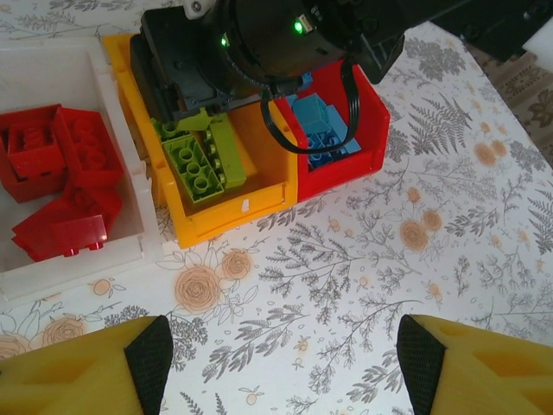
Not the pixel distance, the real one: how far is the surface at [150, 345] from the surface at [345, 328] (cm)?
That's roughly 28.4 centimeters.
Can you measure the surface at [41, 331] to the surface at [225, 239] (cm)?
They're about 16.1 centimeters apart.
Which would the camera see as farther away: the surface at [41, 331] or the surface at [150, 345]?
The surface at [41, 331] lies farther out.
